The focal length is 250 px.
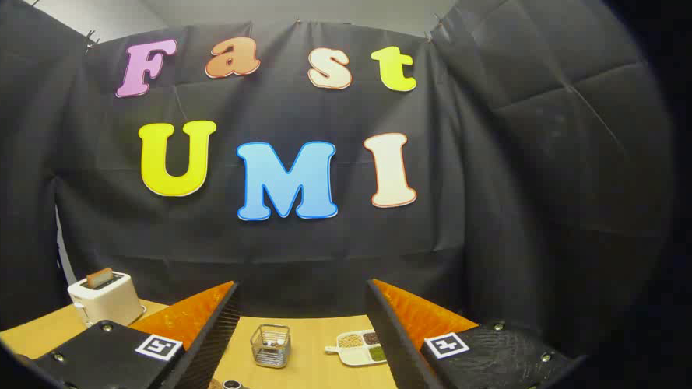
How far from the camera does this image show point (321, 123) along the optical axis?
2.860 feet

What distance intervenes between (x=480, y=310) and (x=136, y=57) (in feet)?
6.121

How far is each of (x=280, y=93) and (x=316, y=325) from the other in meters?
0.904

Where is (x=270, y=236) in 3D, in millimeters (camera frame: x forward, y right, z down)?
(800, -244, 159)

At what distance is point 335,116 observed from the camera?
0.888 m

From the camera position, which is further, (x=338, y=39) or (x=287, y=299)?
(x=338, y=39)

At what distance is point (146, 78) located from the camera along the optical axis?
0.712 m

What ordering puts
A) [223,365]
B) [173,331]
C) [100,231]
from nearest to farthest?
1. [173,331]
2. [223,365]
3. [100,231]

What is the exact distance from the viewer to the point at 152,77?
0.719m

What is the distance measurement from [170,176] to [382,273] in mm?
846

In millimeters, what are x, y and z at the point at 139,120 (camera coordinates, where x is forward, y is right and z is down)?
(706, -783, -329)

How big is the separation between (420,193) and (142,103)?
116.1cm

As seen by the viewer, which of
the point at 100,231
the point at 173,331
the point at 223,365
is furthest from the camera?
the point at 100,231

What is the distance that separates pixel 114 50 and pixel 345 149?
1305 millimetres

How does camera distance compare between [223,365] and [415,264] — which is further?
[415,264]

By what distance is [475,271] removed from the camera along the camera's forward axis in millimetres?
827

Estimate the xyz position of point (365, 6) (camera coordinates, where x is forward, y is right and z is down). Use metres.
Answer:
(1.036, 0.165, -1.176)

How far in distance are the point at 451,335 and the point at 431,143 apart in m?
0.956

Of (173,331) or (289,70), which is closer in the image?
(173,331)

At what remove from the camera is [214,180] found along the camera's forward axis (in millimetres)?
770

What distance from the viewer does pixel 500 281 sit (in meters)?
0.708

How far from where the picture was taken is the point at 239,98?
807 millimetres

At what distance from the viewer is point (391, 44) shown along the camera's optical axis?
0.987m
